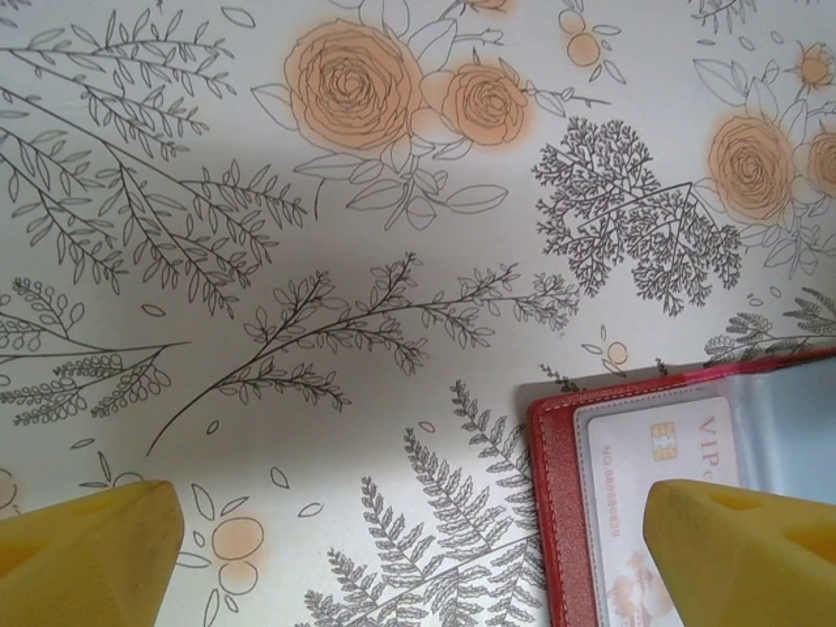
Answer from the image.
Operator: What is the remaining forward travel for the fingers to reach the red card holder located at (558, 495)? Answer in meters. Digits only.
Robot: 0.043
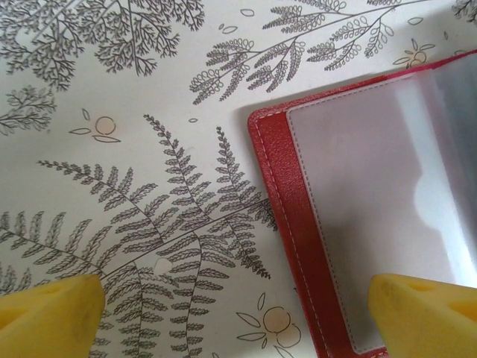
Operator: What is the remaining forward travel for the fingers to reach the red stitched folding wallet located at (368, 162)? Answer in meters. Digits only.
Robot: 0.034
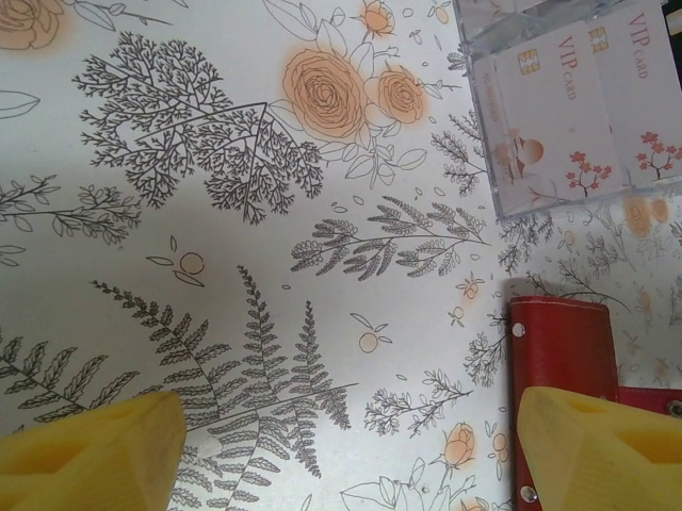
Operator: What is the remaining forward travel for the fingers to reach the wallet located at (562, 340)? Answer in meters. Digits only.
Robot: 0.091
